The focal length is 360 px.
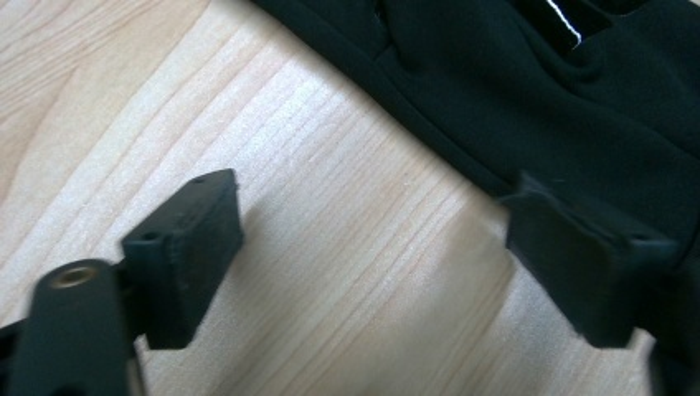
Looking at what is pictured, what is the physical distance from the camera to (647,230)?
0.208 feet

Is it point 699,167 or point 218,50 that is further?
point 218,50

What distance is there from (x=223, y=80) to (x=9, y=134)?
0.218ft

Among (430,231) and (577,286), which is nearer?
(577,286)

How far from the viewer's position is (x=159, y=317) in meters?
0.064

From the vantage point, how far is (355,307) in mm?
98

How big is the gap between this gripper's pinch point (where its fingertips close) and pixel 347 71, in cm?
4.5

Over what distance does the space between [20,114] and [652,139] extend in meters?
0.186

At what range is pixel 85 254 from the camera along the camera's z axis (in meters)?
0.099

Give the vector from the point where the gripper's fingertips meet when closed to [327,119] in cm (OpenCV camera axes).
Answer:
(-1.7, -2.7, 0.2)

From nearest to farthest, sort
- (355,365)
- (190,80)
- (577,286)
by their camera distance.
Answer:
(577,286), (355,365), (190,80)

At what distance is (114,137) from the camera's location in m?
0.110

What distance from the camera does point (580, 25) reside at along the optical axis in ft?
0.351

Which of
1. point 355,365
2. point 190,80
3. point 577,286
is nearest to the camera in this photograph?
point 577,286

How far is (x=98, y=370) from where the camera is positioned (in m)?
0.045

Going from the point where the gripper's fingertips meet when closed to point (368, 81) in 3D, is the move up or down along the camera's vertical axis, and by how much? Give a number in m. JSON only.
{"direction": "up", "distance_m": 0.040}

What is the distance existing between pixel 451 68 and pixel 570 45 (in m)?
0.037

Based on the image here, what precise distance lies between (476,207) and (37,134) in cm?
13.6

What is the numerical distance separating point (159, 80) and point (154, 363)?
0.086m

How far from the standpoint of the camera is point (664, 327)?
6.0cm

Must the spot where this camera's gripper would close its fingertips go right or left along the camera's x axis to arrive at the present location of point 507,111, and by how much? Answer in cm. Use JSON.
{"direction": "right", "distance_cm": 3.5}

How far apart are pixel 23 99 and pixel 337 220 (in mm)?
107

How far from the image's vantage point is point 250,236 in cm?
10.3

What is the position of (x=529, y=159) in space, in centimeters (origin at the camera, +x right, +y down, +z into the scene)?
(5.0, -1.1, 10.0)

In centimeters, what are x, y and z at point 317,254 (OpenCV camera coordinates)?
(-0.9, 1.6, 10.2)

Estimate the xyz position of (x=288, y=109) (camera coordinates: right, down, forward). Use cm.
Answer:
(-2.0, -2.8, 11.4)
